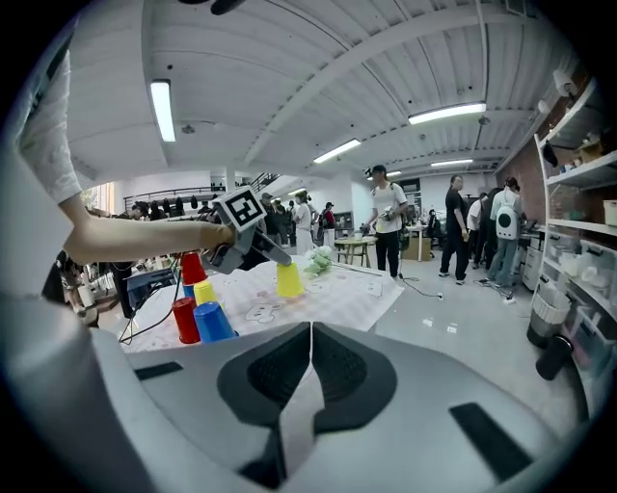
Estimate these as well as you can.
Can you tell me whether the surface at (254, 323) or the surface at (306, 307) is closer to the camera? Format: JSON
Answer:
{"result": "surface at (254, 323)"}
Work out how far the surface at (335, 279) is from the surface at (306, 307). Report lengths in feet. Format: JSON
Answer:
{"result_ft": 0.6}
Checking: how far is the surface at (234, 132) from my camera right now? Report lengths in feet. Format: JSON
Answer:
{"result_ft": 6.9}
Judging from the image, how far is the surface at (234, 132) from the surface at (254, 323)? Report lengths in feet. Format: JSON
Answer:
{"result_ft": 10.9}
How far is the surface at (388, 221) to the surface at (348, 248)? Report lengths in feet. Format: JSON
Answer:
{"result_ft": 2.2}
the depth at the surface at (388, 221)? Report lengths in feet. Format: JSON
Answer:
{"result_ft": 5.7}
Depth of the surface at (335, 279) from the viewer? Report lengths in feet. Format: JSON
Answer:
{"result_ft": 1.6}
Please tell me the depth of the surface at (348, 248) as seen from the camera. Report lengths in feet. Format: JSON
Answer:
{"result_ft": 6.8}
